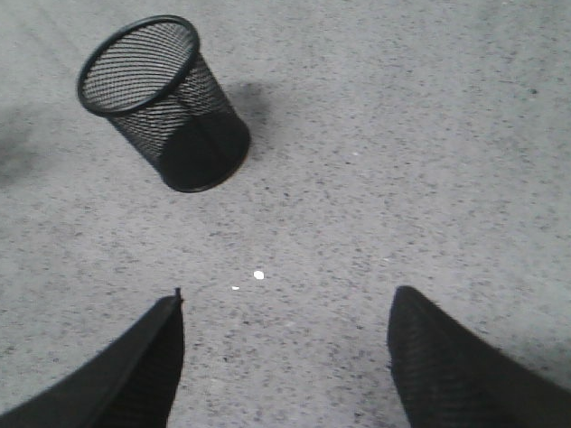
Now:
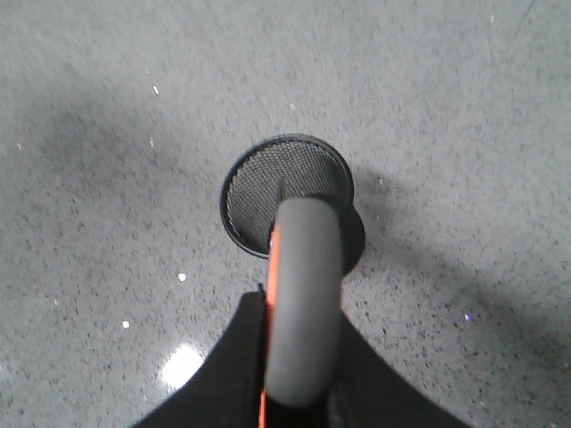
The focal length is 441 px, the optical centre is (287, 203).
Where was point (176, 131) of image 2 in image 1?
[54, 122]
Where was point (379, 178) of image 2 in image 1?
[252, 87]
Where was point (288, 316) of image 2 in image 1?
moved
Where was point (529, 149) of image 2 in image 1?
[370, 22]
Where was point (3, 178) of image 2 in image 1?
out of view
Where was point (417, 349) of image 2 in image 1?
[320, 196]
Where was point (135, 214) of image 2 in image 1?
[20, 202]
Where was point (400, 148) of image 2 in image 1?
[264, 61]
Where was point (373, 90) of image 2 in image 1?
[231, 32]
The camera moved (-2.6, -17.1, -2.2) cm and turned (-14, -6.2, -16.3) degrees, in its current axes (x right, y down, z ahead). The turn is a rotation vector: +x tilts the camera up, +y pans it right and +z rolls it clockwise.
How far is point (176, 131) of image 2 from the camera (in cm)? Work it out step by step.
In image 1: (54, 122)
Lens distortion: small
With the camera's turn undone = (54, 122) rotated by (14, 6.2, 16.3) degrees = (141, -50)
Disparity in y = -50 - 131 = -181 px
Pixels from centre = -50 - 203 = -253 px
Depth = (focal length · move down - pixels from centre · move ahead) / disparity = (441 · (-17.1) - (-253) · (-2.2)) / (-181) = (-7541.1 - 556.6) / (-181) = -8097.7 / (-181) = 44.7 cm
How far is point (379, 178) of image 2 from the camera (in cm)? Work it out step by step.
In image 1: (252, 87)
Lens distortion: small
With the camera's turn undone = (252, 87) rotated by (14, 6.2, 16.3) degrees = (352, -37)
Disparity in y = -37 - 178 = -215 px
Pixels from centre = -37 - 203 = -240 px
Depth = (focal length · move down - pixels from centre · move ahead) / disparity = (441 · (-17.1) - (-240) · (-2.2)) / (-215) = (-7541.1 - 528) / (-215) = -8069.1 / (-215) = 37.5 cm
